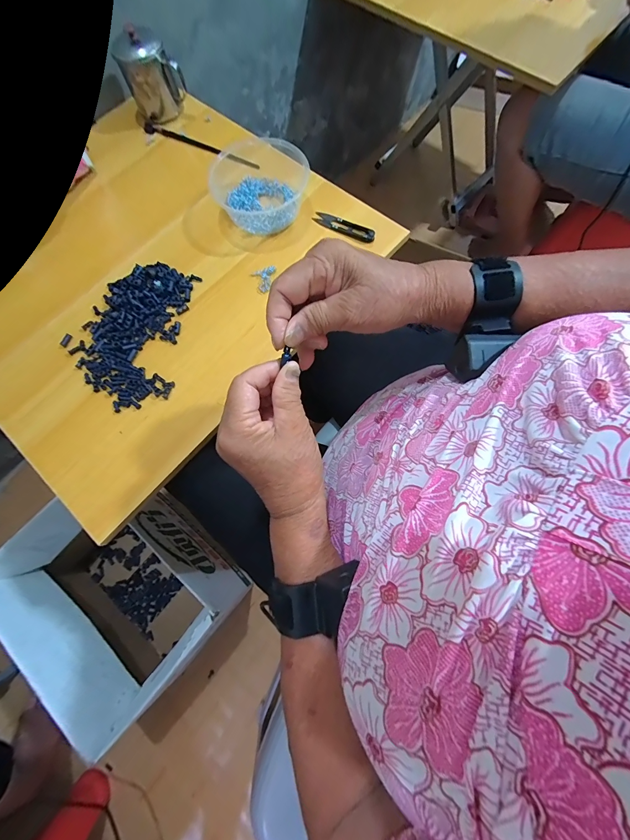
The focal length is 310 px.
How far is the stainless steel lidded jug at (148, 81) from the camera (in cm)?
52.9
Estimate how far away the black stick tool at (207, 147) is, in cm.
54.2
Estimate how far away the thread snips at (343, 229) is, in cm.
47.8
